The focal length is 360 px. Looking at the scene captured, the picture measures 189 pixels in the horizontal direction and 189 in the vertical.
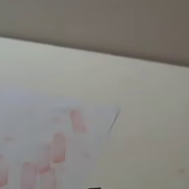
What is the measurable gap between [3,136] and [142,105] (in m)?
0.151

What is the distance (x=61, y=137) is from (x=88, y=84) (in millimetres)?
93

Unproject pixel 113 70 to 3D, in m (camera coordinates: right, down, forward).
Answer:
(0.025, -0.030, 0.469)

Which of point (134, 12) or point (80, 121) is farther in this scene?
point (134, 12)

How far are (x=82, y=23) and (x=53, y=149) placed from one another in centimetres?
21.5

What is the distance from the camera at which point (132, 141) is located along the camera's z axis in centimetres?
36.8

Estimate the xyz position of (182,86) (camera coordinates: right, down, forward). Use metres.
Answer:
(0.110, -0.010, 0.440)

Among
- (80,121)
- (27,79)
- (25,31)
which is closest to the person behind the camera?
(80,121)

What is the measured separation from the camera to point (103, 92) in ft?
1.422

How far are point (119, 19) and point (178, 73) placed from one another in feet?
0.359

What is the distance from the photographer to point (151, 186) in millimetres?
324

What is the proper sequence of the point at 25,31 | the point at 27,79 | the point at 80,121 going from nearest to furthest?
the point at 80,121 < the point at 27,79 < the point at 25,31

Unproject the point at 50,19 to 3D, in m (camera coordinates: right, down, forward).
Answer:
(-0.060, -0.105, 0.525)

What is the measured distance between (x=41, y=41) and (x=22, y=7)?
52 mm

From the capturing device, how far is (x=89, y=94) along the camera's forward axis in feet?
1.412

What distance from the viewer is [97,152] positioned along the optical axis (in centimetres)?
35.9

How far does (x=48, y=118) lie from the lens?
39.9 centimetres

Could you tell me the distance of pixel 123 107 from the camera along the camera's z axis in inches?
16.18

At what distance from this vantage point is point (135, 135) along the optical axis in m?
0.375

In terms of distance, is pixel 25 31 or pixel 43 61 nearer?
pixel 43 61

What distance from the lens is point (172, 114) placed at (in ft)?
1.307

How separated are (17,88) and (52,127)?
8.2 centimetres

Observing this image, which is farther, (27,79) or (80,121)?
(27,79)
